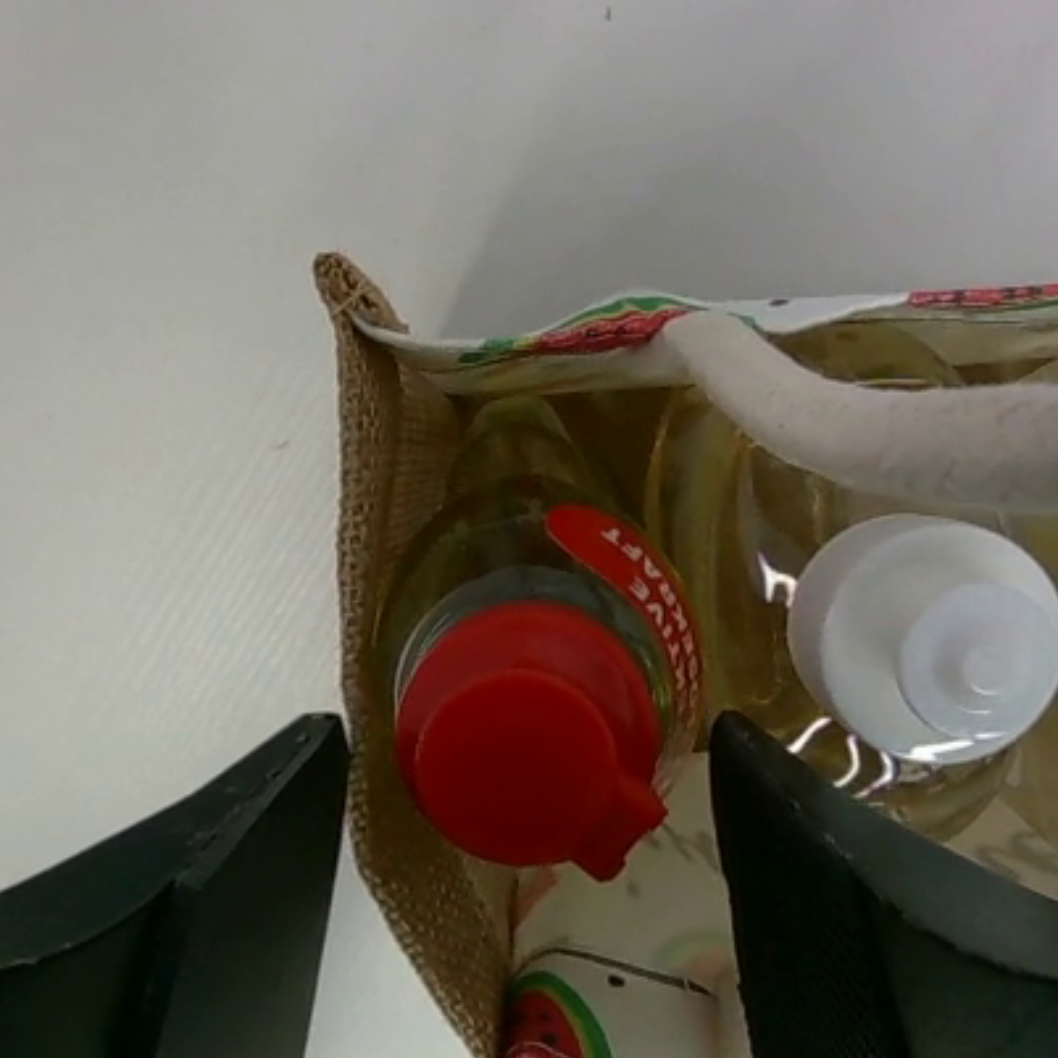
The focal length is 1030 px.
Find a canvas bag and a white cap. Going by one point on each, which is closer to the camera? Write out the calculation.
Canvas bag: at (490, 935), depth ≈ 17.7 cm
White cap: at (925, 630), depth ≈ 11.6 cm
Compare the depths: 11.6 < 17.7
Answer: white cap
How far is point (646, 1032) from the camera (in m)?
0.172
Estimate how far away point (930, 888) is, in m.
0.086
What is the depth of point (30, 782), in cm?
32.1
